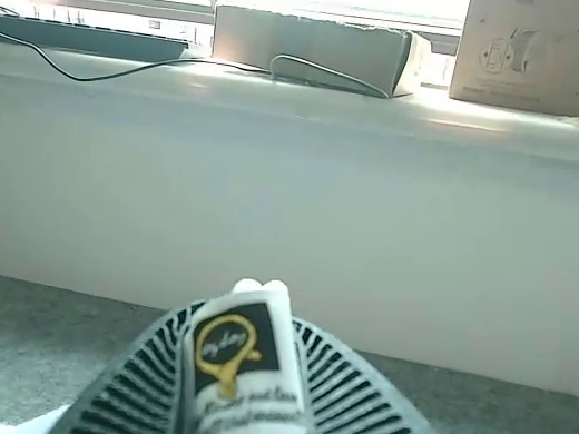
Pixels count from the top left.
camera depth of the point at x=447, y=137 (centimetres): 44.2
camera depth of the point at x=222, y=293 (centimetres): 53.9
camera depth of the point at x=412, y=253 (centimetres): 49.8
camera depth of the point at x=263, y=27 (centimetres): 46.8
